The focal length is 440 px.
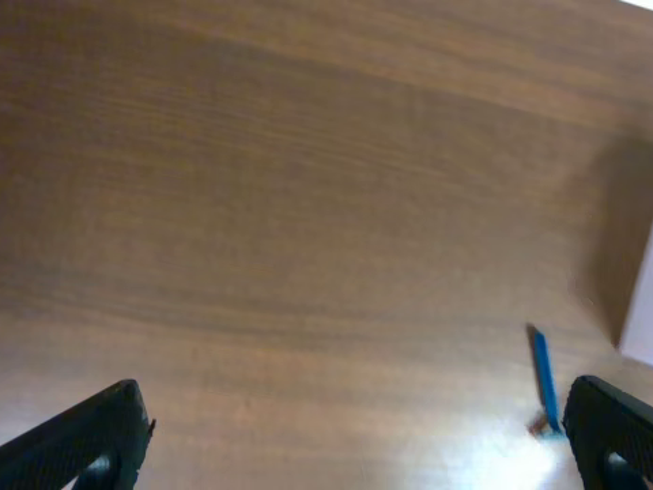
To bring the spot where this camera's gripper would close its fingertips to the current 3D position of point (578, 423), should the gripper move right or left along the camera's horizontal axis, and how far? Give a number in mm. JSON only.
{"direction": "right", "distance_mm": 46}

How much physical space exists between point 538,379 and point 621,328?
0.114 meters

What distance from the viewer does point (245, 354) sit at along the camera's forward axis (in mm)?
418

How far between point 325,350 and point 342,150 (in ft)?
0.637

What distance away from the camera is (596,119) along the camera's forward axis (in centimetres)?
46.3

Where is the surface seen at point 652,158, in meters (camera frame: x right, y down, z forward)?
(0.370, -0.098, 0.469)

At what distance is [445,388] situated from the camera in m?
0.440

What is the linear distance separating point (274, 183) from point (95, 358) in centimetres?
22.2

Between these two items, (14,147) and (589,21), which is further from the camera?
(589,21)

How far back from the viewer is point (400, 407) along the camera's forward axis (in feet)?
1.427

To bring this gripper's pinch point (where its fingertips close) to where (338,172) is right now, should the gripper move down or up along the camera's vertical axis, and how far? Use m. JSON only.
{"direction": "up", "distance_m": 0.104}

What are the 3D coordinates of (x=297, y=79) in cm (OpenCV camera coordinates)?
(-2.7, -15.9, 42.8)

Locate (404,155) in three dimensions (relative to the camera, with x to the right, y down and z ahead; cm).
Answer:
(7.9, -8.9, 43.8)

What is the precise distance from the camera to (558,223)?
1.496ft

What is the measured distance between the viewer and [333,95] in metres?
0.431

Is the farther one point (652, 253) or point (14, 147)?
point (652, 253)

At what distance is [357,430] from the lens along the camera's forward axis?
1.410ft

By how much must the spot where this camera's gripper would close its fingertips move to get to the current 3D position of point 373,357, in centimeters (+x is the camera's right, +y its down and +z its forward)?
(4.0, 7.6, 33.7)

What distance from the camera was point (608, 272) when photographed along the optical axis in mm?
462

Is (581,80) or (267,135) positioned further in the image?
(581,80)

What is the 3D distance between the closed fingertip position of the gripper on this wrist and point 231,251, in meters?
0.338

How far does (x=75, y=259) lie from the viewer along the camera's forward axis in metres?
0.403

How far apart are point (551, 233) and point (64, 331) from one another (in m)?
0.480

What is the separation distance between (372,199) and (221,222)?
0.145 m
